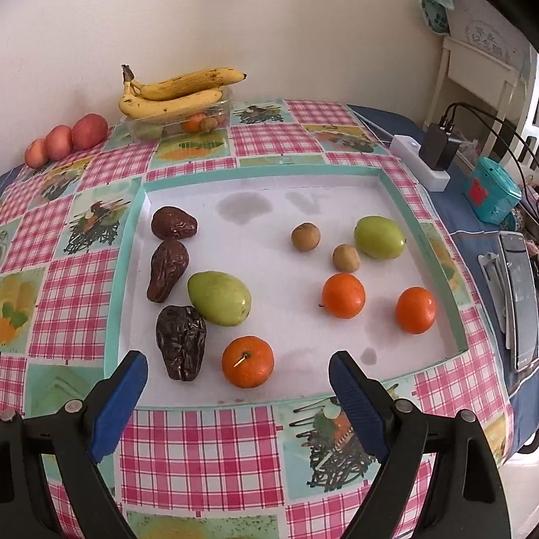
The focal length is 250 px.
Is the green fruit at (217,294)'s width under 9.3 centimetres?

yes

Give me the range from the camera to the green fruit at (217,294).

17 centimetres

